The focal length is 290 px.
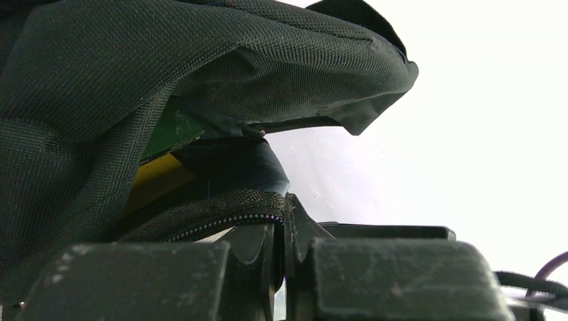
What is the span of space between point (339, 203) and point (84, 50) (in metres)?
0.64

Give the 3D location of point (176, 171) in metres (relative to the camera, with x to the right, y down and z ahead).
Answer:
(-0.139, 0.013, 0.372)

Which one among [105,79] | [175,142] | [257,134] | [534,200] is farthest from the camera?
[534,200]

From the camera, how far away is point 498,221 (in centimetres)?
60.2

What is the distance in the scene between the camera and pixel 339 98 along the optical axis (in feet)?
0.54

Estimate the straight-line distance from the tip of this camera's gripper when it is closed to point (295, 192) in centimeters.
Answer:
56.2

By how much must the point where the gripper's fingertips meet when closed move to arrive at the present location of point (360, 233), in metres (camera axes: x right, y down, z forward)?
(0.055, 0.031, 0.046)

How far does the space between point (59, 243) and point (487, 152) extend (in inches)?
26.11

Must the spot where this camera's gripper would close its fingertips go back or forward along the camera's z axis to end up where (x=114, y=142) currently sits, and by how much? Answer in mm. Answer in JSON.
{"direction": "back", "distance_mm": 42}

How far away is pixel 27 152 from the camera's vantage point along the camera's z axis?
102mm

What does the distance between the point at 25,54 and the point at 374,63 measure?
0.14 meters

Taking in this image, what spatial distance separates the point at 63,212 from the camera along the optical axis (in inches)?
4.45

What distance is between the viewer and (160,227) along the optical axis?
101mm

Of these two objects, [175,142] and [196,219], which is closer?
[196,219]

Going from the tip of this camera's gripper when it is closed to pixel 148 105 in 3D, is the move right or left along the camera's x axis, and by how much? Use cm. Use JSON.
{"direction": "left", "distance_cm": 4.6}

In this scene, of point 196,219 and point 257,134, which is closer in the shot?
point 196,219

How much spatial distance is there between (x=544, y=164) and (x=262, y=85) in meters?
0.63

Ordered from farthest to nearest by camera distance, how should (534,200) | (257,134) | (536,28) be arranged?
(534,200)
(536,28)
(257,134)

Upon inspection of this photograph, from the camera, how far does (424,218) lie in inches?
25.54

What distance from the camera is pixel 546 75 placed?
0.49 m

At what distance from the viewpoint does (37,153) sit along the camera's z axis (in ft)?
0.34

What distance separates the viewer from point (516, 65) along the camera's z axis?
49.8 cm

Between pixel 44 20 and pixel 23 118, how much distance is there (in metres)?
0.04

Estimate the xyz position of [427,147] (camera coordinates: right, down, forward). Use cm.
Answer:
(29.4, -2.8, 59.1)

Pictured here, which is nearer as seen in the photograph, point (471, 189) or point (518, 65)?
point (518, 65)

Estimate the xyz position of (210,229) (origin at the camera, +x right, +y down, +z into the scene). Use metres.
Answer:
(-0.026, 0.024, 0.101)

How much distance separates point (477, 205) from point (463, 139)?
151mm
